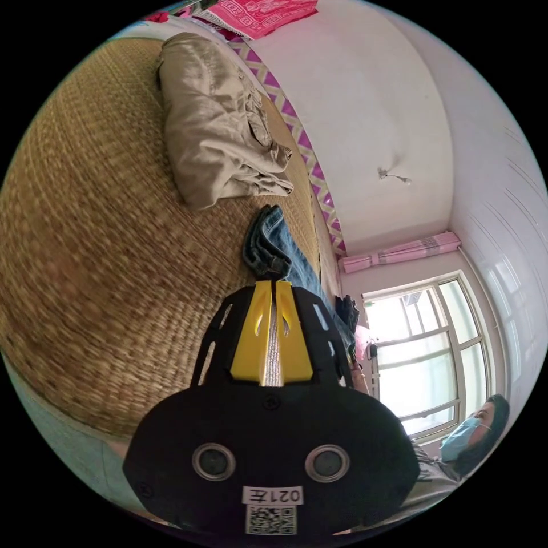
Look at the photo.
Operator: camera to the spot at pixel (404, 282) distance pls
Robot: Roughly 217 cm from the viewpoint.
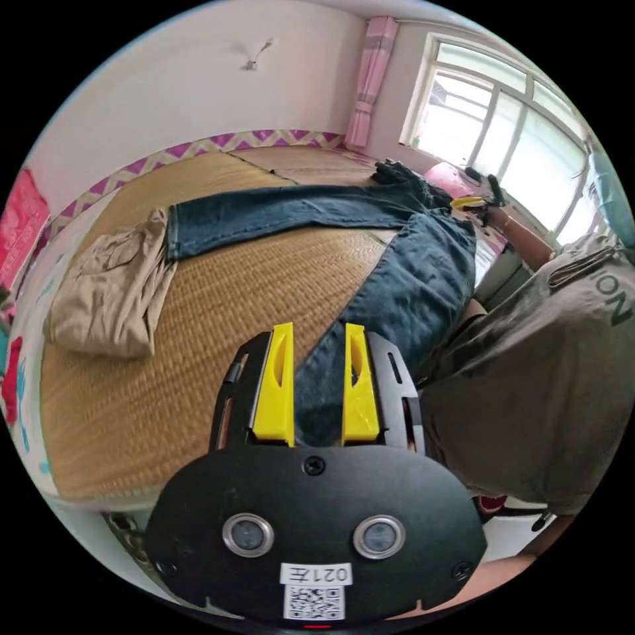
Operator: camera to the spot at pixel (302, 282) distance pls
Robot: Roughly 36 cm from the viewpoint.
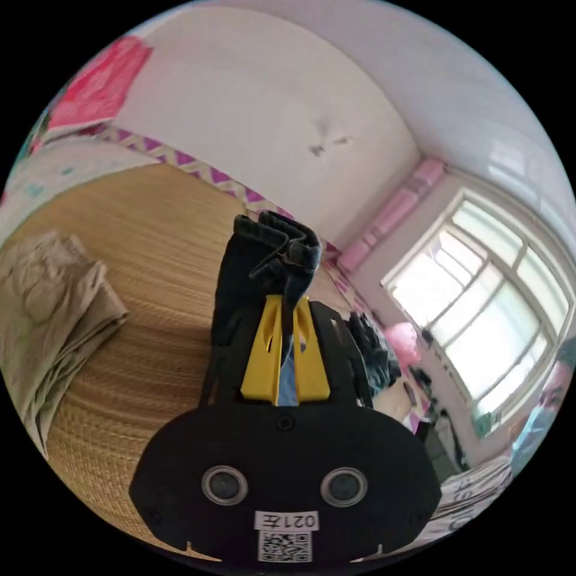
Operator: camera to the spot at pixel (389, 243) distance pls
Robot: Roughly 218 cm from the viewpoint.
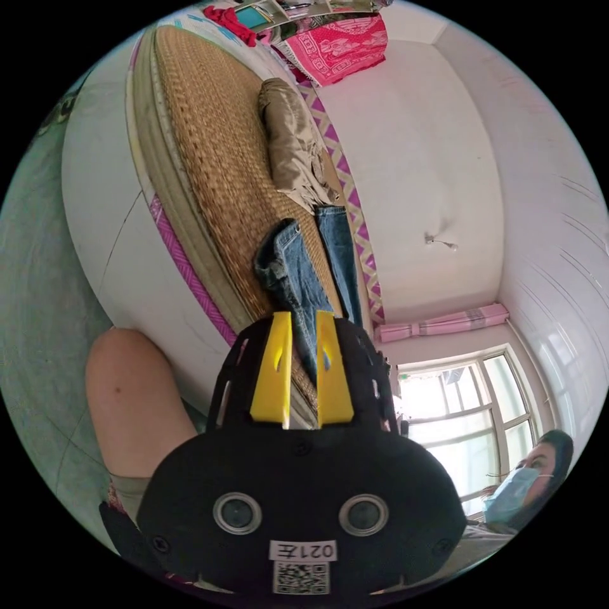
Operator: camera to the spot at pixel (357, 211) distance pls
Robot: Roughly 212 cm from the viewpoint.
